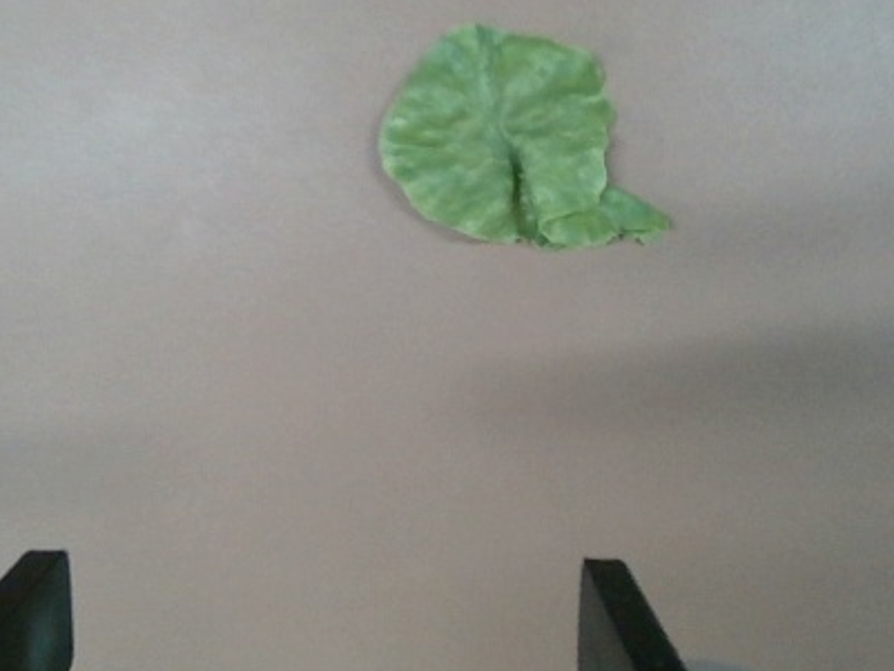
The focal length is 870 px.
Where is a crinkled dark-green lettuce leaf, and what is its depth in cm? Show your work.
Pixel: (496, 130)
Edge pixels: (511, 241), (555, 43)
Size in pixels = √((555 - 511)² + (241 - 43)²) = 203 px
Real size ≈ 9.9 cm
Depth = focal length × real size / size in pixels = 870 × 9.9 / 203 = 42.4 cm
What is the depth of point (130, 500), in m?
0.471
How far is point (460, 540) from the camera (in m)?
0.461
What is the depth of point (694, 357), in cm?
44.0
